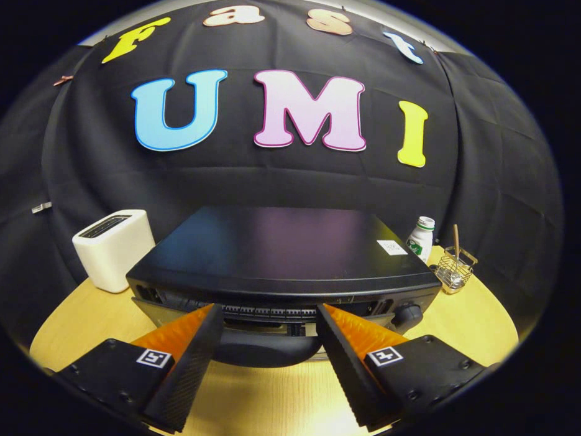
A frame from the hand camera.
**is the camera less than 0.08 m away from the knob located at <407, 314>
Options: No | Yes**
No

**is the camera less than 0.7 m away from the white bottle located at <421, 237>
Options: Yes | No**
Yes

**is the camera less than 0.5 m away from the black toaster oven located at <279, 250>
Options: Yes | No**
Yes

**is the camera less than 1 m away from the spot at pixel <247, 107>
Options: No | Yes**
Yes

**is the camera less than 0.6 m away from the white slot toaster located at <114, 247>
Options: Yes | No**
Yes

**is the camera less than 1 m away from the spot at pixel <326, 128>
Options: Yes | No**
Yes

